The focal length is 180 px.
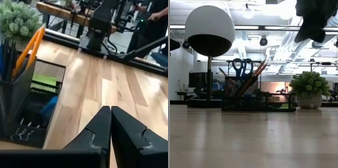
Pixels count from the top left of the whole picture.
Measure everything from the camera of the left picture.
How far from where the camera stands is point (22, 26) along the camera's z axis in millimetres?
429

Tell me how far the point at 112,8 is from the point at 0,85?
21.76 inches

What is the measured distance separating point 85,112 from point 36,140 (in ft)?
0.44

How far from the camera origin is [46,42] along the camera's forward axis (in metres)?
0.70

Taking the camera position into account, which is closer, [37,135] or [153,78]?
[37,135]

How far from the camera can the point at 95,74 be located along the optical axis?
1.830ft

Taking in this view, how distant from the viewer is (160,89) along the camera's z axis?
1.950 ft

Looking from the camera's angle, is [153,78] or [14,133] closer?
[14,133]

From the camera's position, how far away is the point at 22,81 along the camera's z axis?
0.863 ft

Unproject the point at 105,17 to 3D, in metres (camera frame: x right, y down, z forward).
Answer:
(0.080, -0.250, 0.656)

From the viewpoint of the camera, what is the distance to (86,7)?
1784 millimetres

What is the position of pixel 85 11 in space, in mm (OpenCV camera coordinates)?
(17, -719, 1759)

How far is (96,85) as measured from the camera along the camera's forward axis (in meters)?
0.49

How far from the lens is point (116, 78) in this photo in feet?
1.87

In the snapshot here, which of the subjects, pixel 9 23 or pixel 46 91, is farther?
pixel 9 23

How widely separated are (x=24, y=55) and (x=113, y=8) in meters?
0.49

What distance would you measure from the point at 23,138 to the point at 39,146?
0.03 meters
